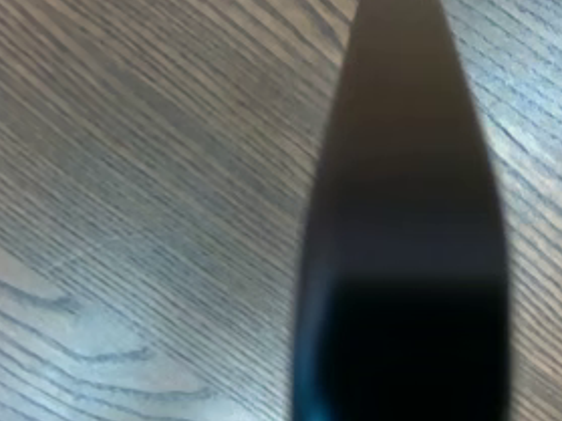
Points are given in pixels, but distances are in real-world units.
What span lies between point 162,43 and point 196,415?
0.508 ft

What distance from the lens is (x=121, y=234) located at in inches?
10.62

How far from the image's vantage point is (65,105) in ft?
0.85

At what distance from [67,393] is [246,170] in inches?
4.98

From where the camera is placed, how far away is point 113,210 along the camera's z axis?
0.27 m

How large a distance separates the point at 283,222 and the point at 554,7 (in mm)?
130

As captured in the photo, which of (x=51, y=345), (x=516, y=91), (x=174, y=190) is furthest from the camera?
(x=51, y=345)

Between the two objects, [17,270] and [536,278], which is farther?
[17,270]

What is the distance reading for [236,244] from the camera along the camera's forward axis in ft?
0.87

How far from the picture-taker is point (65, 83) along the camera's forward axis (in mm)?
258

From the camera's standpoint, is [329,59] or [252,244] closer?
[329,59]

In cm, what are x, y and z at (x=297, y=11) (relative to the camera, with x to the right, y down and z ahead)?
(0.7, -7.3, 24.2)

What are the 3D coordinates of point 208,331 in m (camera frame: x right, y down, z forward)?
(-0.029, 0.050, 0.276)

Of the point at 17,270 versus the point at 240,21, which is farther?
the point at 17,270

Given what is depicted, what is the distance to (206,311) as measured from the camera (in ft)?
0.90

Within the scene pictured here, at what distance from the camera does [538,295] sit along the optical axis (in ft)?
0.84

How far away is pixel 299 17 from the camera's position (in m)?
0.24

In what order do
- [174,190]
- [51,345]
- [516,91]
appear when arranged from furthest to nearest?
[51,345] > [174,190] > [516,91]

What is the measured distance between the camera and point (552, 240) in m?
0.25

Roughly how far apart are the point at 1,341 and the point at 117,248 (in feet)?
0.22

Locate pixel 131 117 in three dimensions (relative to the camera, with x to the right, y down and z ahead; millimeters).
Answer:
(-55, -35, 258)

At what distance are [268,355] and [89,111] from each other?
4.72 inches
